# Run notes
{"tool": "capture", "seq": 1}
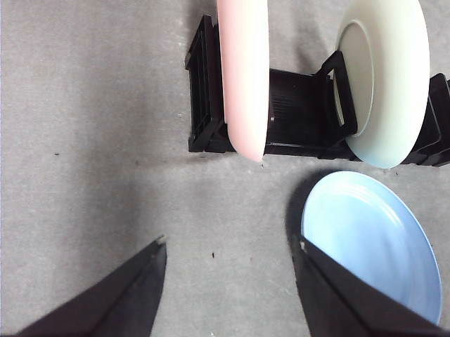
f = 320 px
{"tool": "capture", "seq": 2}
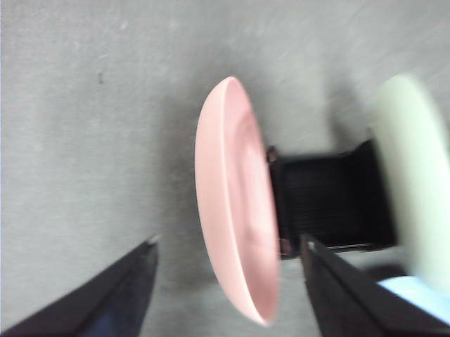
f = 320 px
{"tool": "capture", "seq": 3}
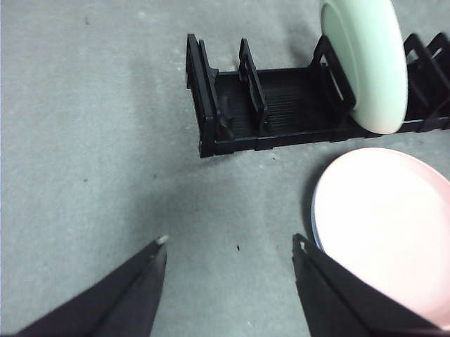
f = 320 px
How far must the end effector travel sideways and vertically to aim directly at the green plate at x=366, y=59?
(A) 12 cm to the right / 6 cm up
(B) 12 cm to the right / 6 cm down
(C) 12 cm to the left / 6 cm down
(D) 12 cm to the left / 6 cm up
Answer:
A
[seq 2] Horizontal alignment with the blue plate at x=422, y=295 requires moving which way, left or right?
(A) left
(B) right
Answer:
B
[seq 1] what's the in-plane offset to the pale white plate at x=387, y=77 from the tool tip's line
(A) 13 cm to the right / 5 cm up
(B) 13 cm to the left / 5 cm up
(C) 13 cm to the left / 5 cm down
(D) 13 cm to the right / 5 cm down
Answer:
A
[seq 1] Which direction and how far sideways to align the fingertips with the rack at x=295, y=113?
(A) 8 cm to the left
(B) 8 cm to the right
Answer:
B
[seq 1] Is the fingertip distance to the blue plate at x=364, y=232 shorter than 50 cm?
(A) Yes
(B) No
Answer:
A
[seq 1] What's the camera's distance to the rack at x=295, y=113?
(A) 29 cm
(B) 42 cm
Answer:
B
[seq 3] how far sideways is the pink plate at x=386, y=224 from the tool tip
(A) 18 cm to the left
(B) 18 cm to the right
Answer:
B
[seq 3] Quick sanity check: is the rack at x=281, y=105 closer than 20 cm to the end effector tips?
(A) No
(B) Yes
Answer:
A
